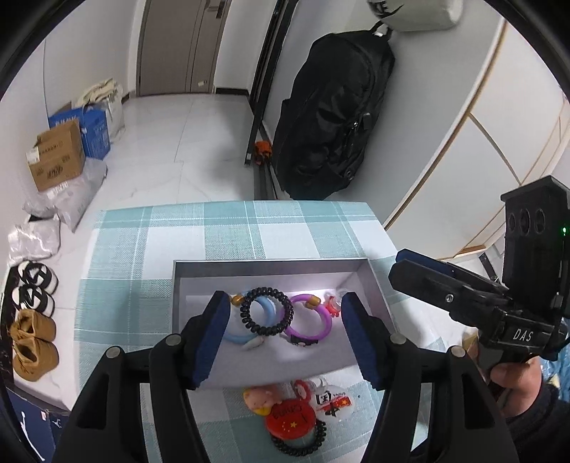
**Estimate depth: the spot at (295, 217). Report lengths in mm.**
Around 311 mm

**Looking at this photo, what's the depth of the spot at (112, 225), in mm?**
Around 217 mm

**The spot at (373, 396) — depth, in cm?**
Around 17.3 cm

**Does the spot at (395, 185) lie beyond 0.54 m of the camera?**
No

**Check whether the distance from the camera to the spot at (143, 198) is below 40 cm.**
No

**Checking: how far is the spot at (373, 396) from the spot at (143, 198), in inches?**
Around 38.9 in

